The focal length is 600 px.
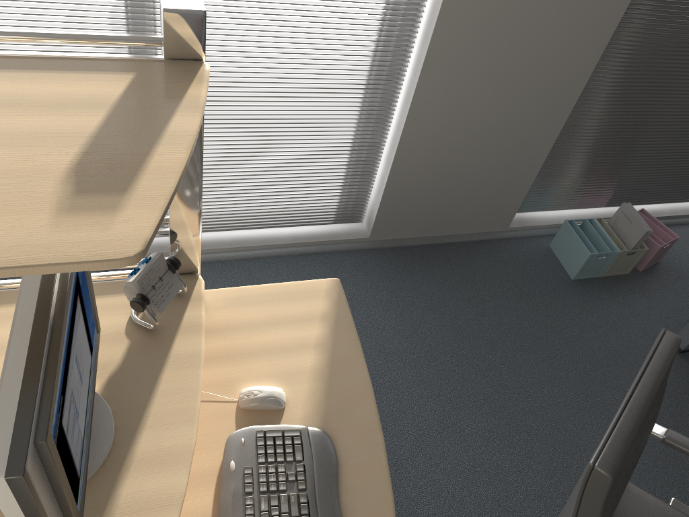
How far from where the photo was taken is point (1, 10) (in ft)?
5.84

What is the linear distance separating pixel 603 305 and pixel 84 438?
103 inches

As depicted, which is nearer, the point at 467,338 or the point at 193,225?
the point at 193,225

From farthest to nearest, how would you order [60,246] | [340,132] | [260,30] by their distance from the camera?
[340,132] > [260,30] > [60,246]

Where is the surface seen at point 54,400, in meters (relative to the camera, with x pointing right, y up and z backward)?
(-0.39, -0.19, -0.79)

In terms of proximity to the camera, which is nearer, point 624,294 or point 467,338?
point 467,338

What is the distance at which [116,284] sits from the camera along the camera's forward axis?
142cm

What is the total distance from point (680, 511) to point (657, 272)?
6.01 feet

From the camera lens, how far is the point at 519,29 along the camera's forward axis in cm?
226

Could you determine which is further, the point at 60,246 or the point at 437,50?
the point at 437,50

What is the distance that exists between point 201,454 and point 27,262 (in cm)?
78

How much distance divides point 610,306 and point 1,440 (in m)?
2.86

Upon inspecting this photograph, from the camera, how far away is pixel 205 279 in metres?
2.63

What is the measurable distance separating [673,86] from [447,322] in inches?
61.4

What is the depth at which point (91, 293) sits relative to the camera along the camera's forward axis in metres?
1.15

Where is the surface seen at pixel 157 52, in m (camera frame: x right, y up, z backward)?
(-0.63, 0.69, -2.01)

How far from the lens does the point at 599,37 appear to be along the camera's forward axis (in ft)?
7.86

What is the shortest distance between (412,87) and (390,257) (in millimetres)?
886

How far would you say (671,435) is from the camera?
5.33 feet

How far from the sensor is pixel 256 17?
2011 mm

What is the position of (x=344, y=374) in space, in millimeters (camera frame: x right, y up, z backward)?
(-1, -303, -1560)

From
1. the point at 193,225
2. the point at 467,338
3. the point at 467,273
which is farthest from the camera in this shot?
the point at 467,273

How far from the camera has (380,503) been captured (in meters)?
1.35
